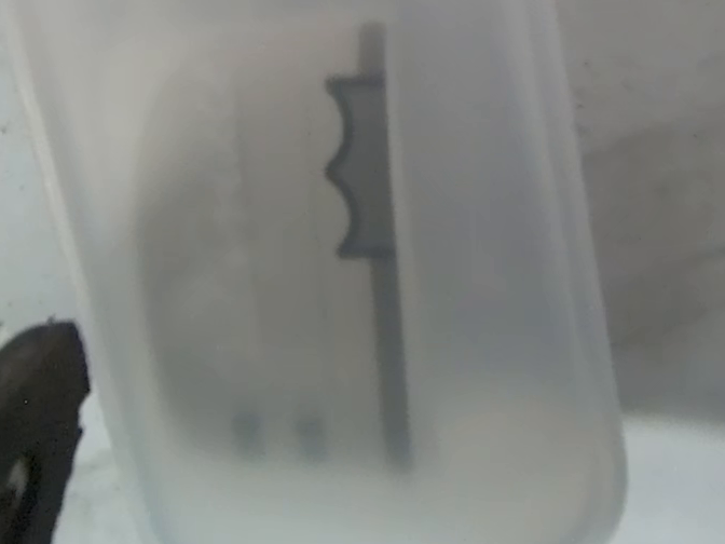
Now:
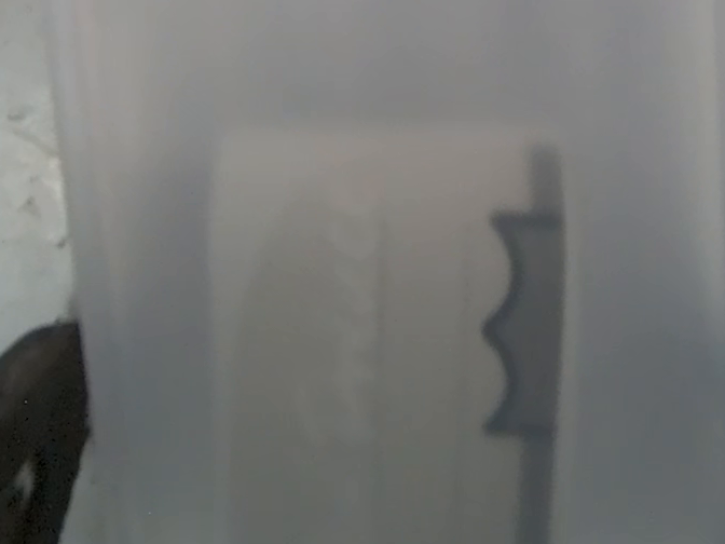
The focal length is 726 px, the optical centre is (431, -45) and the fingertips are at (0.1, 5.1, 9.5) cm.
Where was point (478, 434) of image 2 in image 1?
[332, 258]
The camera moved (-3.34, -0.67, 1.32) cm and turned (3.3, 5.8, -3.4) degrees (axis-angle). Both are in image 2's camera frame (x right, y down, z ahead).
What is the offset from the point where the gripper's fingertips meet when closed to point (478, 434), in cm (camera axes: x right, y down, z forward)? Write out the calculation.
Same point in image 1: (332, 258)
Lens distortion: small
Corrected for the turn = (332, 258) rotated by (-3.3, -5.8, 3.4) degrees = (232, 306)
Shift in x = 232 - 478 = -246 px
Pixels from centre = 232 - 431 = -199 px
Depth = (focal length × move right - pixels from centre × move ahead) / shift = (726 × (-3.34) - (-199) × 1.32) / (-246) = (-2424.84 - (-262.68)) / (-246) = -2162.16 / (-246) = 8.8 cm
Right of the camera ≈ 0.6 cm
Down from the camera ≈ 5.4 cm
Offset = (right, down, depth) - fingertips = (0.6, 5.4, 8.8) - (0.1, 5.1, 9.5) = (0.5, 0.3, -0.7) cm
Is that point where the fingertips would close? yes
